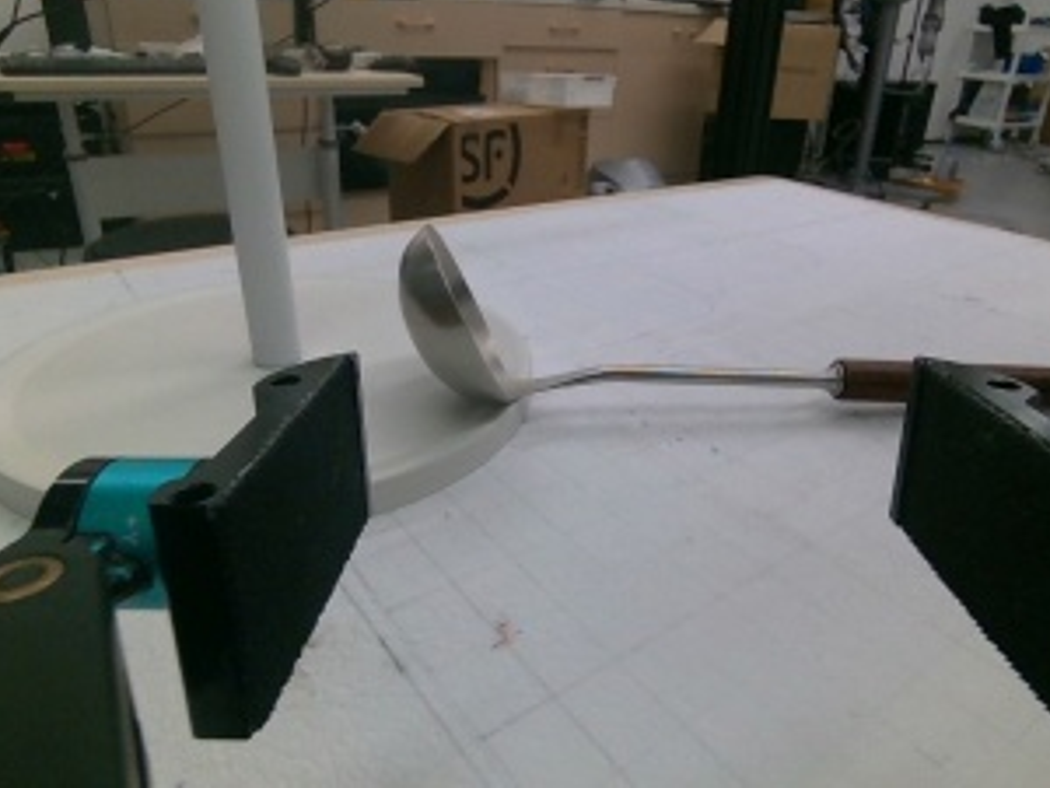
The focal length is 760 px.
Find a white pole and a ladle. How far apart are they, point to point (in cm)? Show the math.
White pole: pixel (246, 159), depth ≈ 27.3 cm
Ladle: pixel (474, 323), depth ≈ 26.9 cm
Difference across the image ≈ 10.2 cm
Depth difference = 27.3 - 26.9 = 0.4 cm
Total distance = sqrt(difference across the image^2 + depth difference^2) = sqrt(10.2^2 + 0.4^2) = 10.2 cm
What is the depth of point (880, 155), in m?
3.77
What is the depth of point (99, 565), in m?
0.06
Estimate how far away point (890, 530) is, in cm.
24.7
